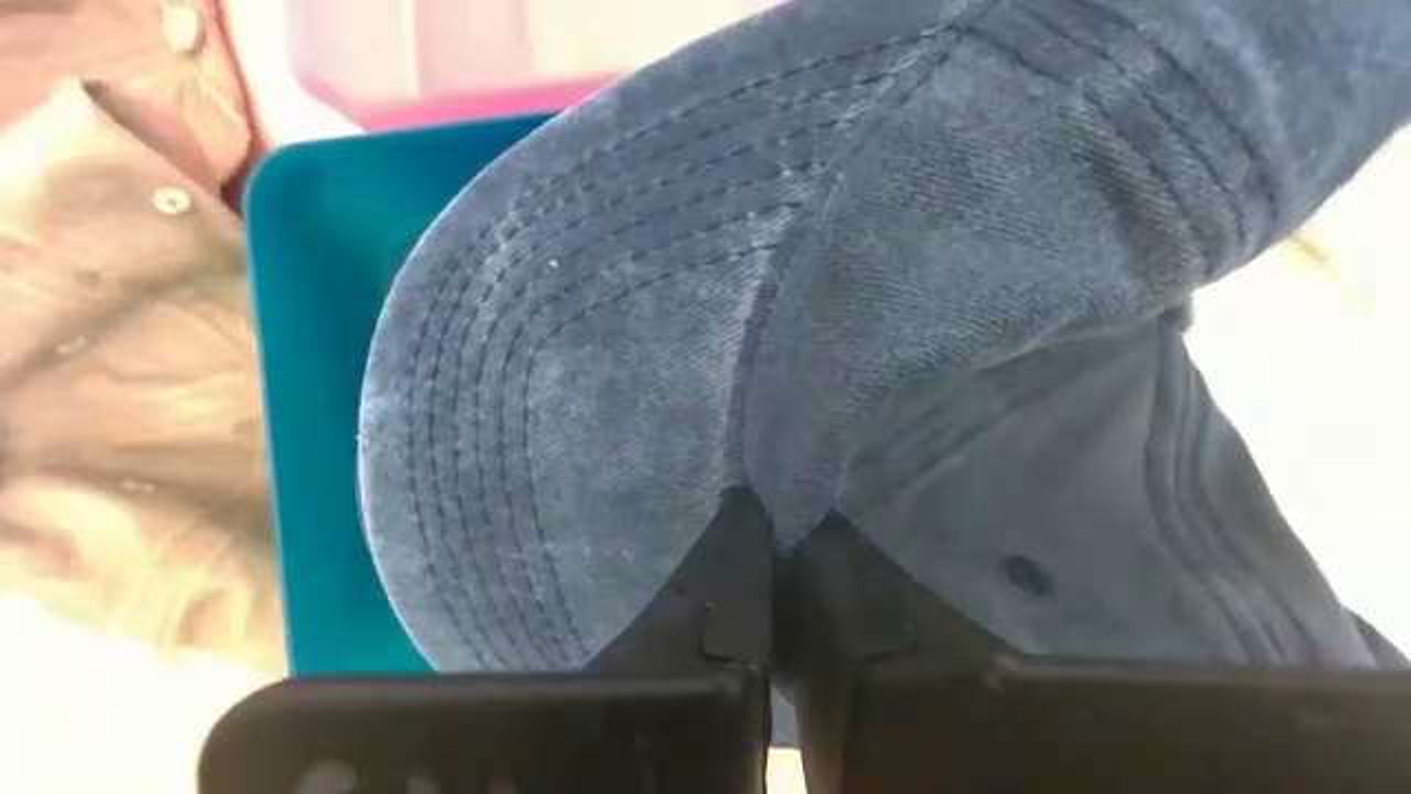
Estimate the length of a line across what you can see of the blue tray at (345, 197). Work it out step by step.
Physical size ≈ 16.5 cm
Opposite edges: (291, 657), (400, 133)
Size in pixels = √((400 - 291)² + (657 - 133)²) = 535 px
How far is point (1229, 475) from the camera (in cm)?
14.2
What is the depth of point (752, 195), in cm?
10.7
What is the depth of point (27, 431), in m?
0.23
